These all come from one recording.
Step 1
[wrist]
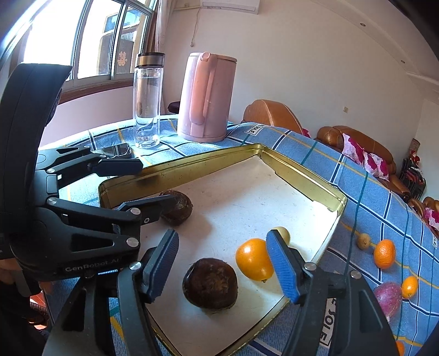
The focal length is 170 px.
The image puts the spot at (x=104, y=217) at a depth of 8.5 cm.
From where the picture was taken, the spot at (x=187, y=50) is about 174.0 cm away.
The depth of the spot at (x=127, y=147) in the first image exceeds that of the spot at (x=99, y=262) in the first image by 25.0 cm.
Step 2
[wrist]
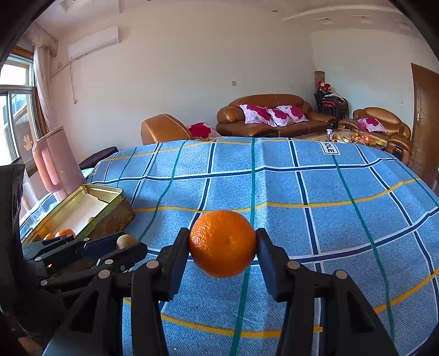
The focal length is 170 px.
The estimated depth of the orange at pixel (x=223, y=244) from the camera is 9.6 cm.
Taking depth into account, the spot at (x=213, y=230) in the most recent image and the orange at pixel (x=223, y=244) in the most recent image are 1.0 cm apart.
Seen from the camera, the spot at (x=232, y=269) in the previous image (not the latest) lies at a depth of 12.2 cm.
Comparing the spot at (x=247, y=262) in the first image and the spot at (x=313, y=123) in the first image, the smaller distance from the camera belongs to the spot at (x=247, y=262) in the first image.
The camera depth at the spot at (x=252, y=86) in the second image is 257.6 cm.
